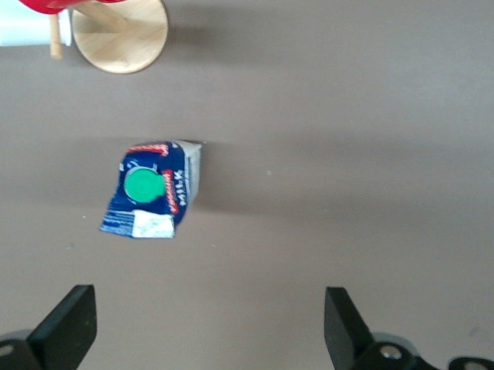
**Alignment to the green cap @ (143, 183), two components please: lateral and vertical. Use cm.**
7.4 centimetres to the left and 2.6 centimetres up

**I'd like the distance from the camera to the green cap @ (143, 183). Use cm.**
~35.8 centimetres

